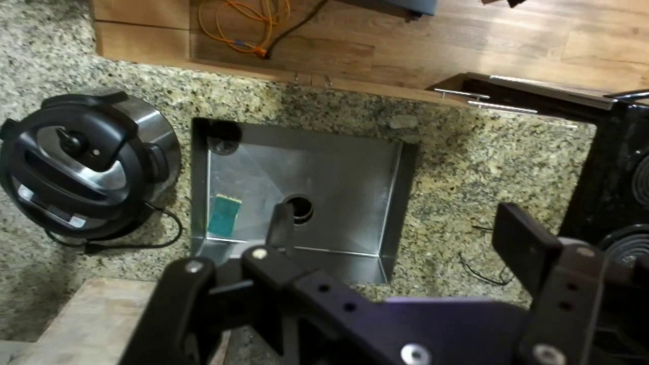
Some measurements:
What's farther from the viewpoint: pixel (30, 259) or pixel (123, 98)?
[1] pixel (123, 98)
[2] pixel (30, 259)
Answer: [2]
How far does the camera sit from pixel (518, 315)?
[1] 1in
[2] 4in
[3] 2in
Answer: [2]
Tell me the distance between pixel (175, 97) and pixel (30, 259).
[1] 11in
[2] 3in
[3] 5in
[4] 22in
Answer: [4]
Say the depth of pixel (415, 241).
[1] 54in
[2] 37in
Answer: [2]
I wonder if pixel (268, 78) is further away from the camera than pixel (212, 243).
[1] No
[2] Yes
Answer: [1]
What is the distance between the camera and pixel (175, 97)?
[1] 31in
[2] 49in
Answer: [1]
